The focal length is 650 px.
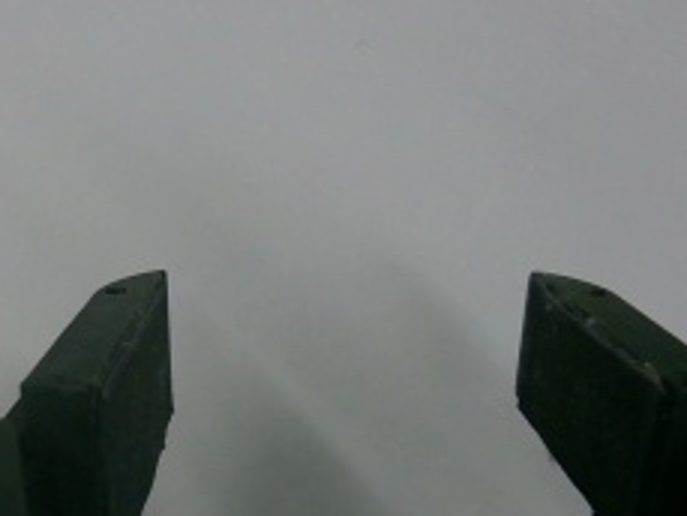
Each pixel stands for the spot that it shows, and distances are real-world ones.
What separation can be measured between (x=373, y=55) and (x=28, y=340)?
0.12m

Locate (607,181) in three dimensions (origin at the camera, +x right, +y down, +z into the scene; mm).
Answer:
(73, -21, 189)

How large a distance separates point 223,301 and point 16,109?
0.231ft

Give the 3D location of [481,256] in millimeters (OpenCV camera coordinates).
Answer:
(34, 0, 167)

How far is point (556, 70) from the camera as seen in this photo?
206mm

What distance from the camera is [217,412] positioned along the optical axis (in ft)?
0.44

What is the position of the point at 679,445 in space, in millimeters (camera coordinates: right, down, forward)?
(36, 20, 72)

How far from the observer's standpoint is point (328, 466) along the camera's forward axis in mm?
134

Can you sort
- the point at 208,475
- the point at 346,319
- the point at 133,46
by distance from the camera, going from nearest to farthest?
1. the point at 208,475
2. the point at 346,319
3. the point at 133,46

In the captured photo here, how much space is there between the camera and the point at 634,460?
7.6cm

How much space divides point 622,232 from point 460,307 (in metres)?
0.06

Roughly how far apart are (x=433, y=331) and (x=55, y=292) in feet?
0.28

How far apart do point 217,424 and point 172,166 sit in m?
0.06

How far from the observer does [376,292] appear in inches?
6.09

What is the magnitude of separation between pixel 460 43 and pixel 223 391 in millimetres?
128

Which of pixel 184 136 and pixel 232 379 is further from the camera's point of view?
pixel 184 136

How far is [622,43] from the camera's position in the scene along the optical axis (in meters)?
0.22

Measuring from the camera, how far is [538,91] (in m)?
0.20

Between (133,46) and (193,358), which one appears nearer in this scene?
(193,358)

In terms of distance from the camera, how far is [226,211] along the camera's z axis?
15.5cm

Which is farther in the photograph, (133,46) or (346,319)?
(133,46)

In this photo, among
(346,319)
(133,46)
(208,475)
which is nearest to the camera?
(208,475)

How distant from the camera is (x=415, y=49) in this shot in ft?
0.64
